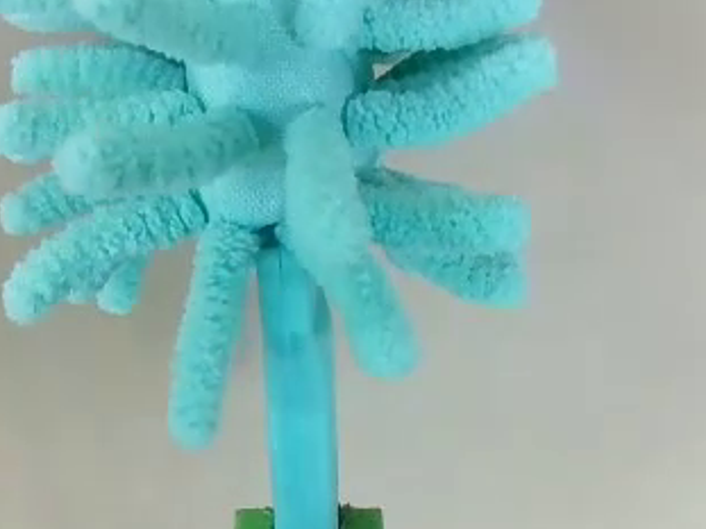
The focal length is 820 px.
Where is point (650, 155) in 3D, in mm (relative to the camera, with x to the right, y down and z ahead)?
(83, -31, 219)

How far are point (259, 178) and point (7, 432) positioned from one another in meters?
0.15

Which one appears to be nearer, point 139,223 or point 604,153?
point 139,223

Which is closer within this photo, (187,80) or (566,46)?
(187,80)

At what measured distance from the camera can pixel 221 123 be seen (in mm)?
94

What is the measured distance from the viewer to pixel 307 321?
0.359 ft

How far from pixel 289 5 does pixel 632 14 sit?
141 mm

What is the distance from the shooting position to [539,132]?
0.21m

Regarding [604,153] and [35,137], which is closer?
[35,137]

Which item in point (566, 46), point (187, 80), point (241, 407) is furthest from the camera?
point (241, 407)

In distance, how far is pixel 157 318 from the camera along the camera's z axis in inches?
8.23

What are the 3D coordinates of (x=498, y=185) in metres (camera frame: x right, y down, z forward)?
(0.038, -0.021, 0.213)

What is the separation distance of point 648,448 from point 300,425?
0.19m

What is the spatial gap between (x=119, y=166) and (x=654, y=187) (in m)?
0.18

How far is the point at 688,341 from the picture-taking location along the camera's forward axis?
24.7 cm

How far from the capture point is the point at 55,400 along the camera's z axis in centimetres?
21.2

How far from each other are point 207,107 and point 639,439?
0.695 ft

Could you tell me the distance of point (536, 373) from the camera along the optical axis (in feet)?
0.79

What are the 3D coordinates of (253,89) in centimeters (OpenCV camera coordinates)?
(-1.1, -2.0, 9.4)

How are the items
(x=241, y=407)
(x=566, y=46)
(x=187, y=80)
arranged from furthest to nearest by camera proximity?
(x=241, y=407)
(x=566, y=46)
(x=187, y=80)

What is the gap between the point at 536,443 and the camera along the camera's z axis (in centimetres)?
25.0

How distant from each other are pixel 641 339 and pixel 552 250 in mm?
46

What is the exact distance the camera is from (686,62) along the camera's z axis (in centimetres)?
21.0
